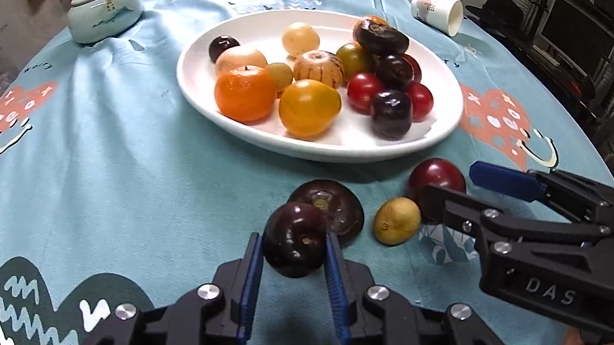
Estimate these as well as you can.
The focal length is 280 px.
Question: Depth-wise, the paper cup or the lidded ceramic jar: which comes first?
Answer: lidded ceramic jar

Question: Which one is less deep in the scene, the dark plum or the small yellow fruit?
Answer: dark plum

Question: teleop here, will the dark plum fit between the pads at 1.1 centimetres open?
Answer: No.

